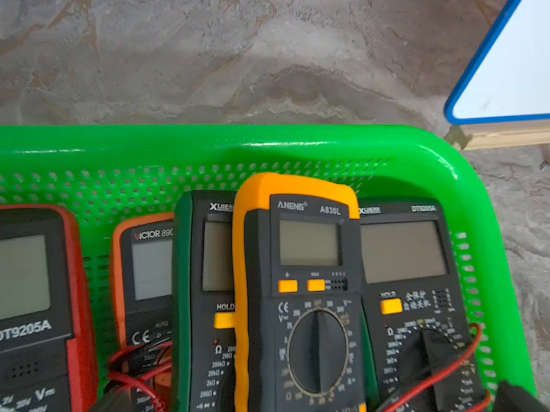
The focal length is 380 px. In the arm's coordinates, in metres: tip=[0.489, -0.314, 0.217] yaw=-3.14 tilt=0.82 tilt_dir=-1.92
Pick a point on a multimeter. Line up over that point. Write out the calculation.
Multimeter: at (298, 340)
Going straight down, the gripper lands at: (246, 363)
Gap right in the picture ≈ 0.023 m
Gap up in the picture ≈ 0.008 m
Picture right, in the arm's axes = (cos(yaw), sin(yaw)) = (cos(-3.14), sin(-3.14)) = (-1.000, -0.002)
Picture up, in the arm's axes = (-sin(yaw), cos(yaw)) = (0.002, -1.000)
Move = gap right * picture right + gap up * picture up = 0.023 * (-1.000, -0.002) + 0.008 * (0.002, -1.000) = (-0.023, -0.008) m
New position = tip + move = (0.489, -0.314) + (-0.023, -0.008) = (0.466, -0.322) m
Length of the move = sqrt((-0.023)^2 + (-0.008)^2) = 0.024 m
Lined up before the move (within 0.02 m)? 0.024 >= 0.02, so no
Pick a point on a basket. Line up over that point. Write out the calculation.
Basket: at (130, 151)
Going straight down, the gripper lands at: (246, 363)
Gap right in the picture ≈ -0.060 m
Gap up in the picture ≈ 0.091 m
Picture right, in the arm's axes = (cos(yaw), sin(yaw)) = (cos(-3.14), sin(-3.14)) = (-1.000, -0.002)
Picture up, in the arm's axes = (-sin(yaw), cos(yaw)) = (0.002, -1.000)
Move = gap right * picture right + gap up * picture up = -0.060 * (-1.000, -0.002) + 0.091 * (0.002, -1.000) = (0.060, -0.091) m
New position = tip + move = (0.489, -0.314) + (0.060, -0.091) = (0.549, -0.405) m
Length of the move = sqrt(0.060^2 + (-0.091)^2) = 0.109 m
Lined up before the move (within 0.02 m)? 0.109 >= 0.02, so no
